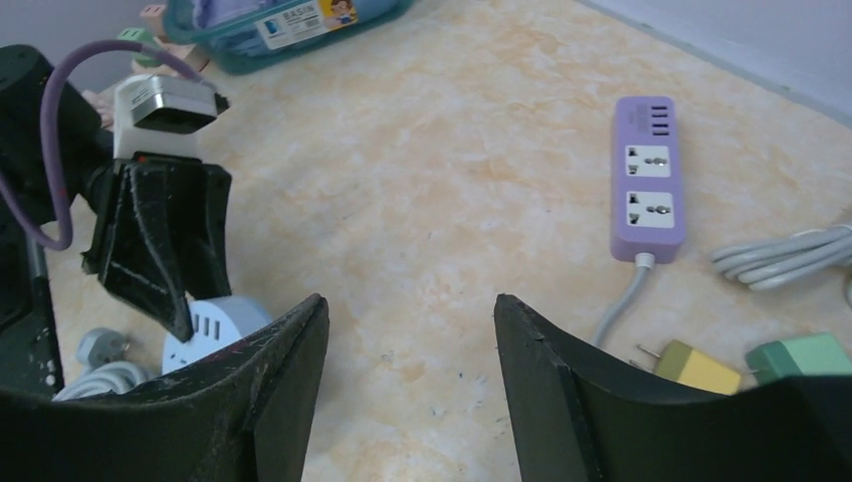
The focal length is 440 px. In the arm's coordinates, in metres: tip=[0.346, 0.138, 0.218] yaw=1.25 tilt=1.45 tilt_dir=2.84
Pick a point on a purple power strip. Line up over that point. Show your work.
Purple power strip: pixel (649, 220)
Going straight down, the gripper lands at: (470, 423)
Offset right in the picture ≈ 0.150 m
Offset up in the picture ≈ 0.135 m
Picture right, in the arm's axes = (cos(yaw), sin(yaw)) = (cos(1.25), sin(1.25)) = (0.315, 0.949)
Picture up, in the arm's axes = (-sin(yaw), cos(yaw)) = (-0.949, 0.315)
Move = offset right * picture right + offset up * picture up = 0.150 * (0.315, 0.949) + 0.135 * (-0.949, 0.315) = (-0.081, 0.185) m
New position = tip + move = (0.346, 0.138) + (-0.081, 0.185) = (0.265, 0.323) m
Distance to move = sqrt((-0.081)^2 + 0.185^2) = 0.202 m
Lined up before the move (within 0.02 m)? 0.202 >= 0.02, so no
